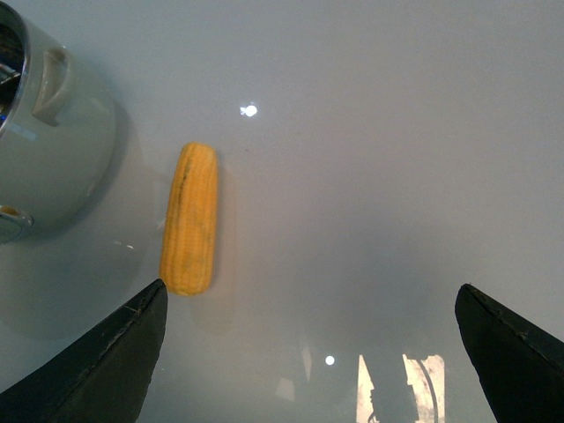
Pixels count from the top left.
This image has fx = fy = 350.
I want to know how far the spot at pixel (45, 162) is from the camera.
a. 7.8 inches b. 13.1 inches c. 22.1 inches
b
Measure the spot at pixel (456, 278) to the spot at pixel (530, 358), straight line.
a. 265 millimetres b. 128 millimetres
a
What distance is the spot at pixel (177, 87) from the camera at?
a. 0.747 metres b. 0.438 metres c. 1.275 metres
b
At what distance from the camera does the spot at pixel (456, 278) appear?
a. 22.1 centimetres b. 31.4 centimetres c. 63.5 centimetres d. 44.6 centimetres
b
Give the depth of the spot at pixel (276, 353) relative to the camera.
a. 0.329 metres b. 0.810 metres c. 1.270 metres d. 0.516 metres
a
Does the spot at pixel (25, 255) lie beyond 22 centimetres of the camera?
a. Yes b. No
a
